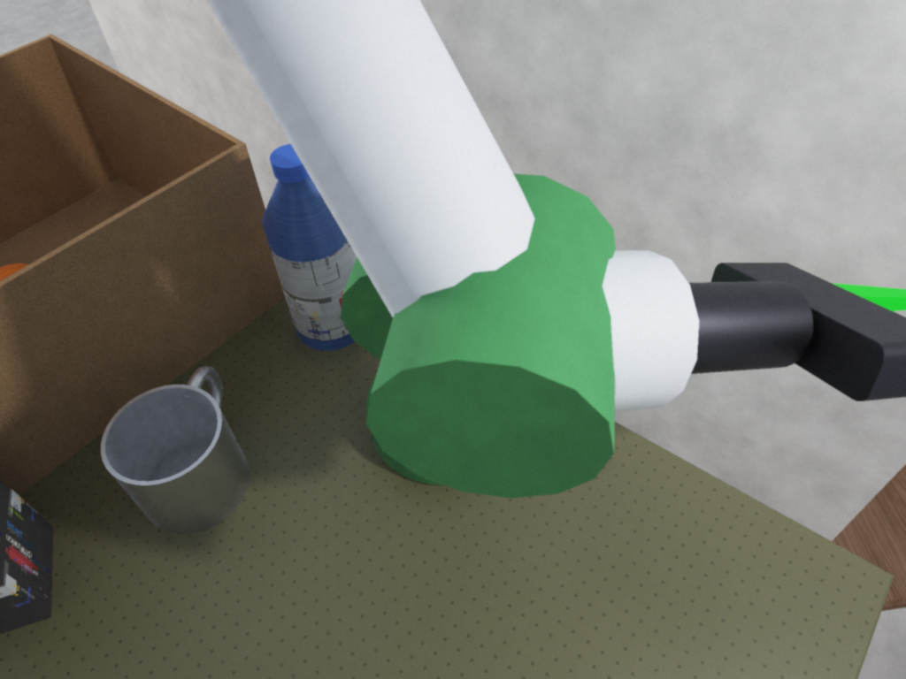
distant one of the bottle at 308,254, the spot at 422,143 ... the bottle at 308,254
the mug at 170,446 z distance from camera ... 54.9 centimeters
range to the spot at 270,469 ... 54.5 centimeters
